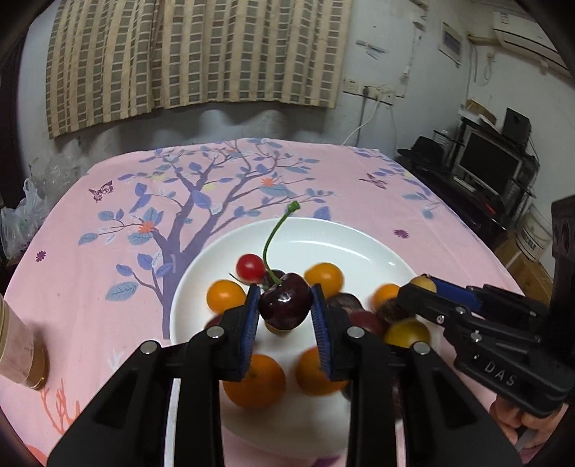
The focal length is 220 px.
- The point at <272, 388> is less than 6 cm from camera, true? True or false?
- False.
- Work out how far the point at <323, 231> is from the camera's viewpoint. A rough figure will do.
- Roughly 28 cm.
- How far is it from the point at <216, 174> over to the point at <410, 125>? A rough figure will do.
- Roughly 127 cm.
- Answer this for the image: the point at <134, 327> closer to the camera than the point at <216, 174>? True or false?
- True.
- Need depth of the point at <354, 110> from the camera. A rough figure will do.
- I'd estimate 99 cm.
- How far away from the viewer does the point at <329, 252> sit? A rough figure will do.
- The point at <329, 252> sits about 27 cm away.
- depth of the point at <410, 125>
A rough figure will do.
- It's about 108 cm away.
- Now find how far the point at <272, 388> is from the point at <134, 327>. A rough figure will do.
- That's roughly 15 cm.
